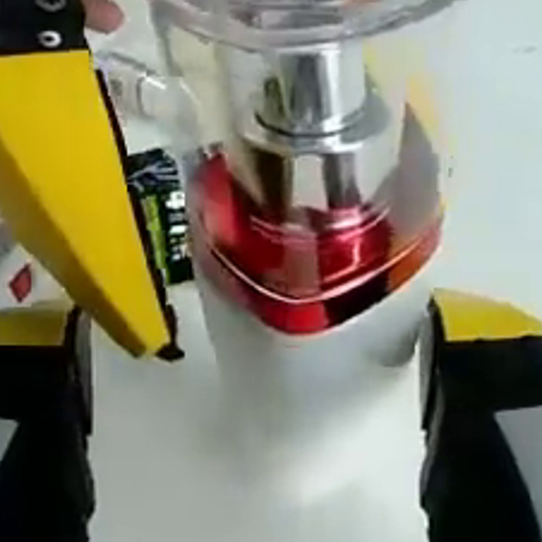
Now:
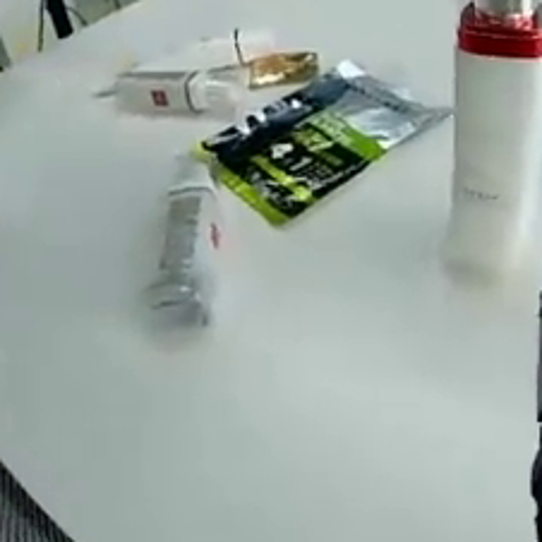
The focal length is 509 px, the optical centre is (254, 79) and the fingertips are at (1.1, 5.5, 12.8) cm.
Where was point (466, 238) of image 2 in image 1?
[269, 412]
